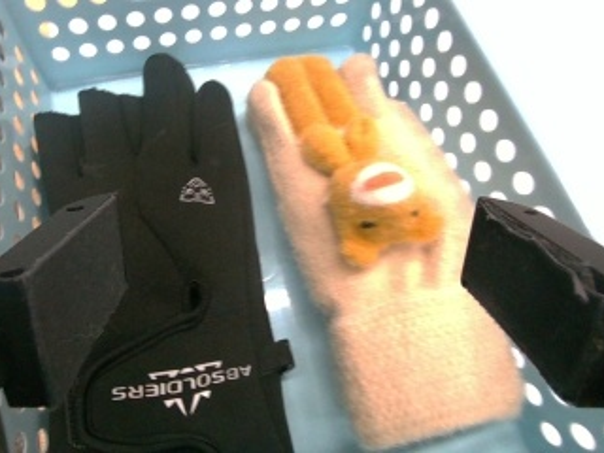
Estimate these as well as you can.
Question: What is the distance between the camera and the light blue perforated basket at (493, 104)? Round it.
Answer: 17 cm

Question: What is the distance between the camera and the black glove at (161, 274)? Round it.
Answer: 16 cm

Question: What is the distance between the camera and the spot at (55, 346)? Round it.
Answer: 7 cm

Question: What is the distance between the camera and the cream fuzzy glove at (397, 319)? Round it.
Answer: 16 cm

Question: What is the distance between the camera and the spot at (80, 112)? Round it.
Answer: 19 cm

